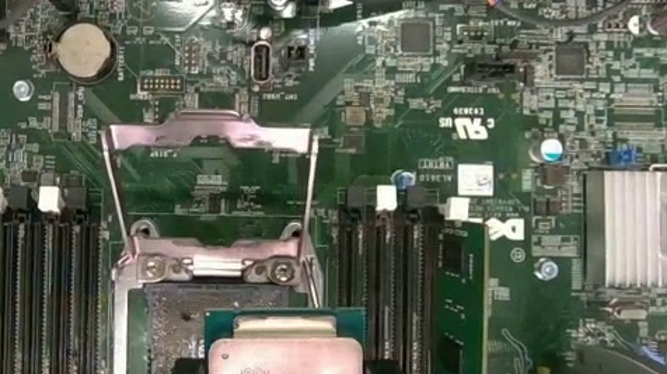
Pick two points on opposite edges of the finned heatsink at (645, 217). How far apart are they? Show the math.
Real size ~ 4.1 cm
Endpoints: (645, 171), (645, 286)
Size in the image = 286 - 171 = 115 px
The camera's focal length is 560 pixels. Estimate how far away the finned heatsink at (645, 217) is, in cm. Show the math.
Depth = focal length * real size / size in the image = 560 * 4.1 / 115 = 20.0 cm
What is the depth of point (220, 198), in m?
0.20
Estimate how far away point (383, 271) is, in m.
0.20
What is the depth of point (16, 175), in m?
0.21
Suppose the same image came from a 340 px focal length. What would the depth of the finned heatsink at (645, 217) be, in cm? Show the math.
Depth = focal length * real size / size in the image = 340 * 4.1 / 115 = 12.1 cm
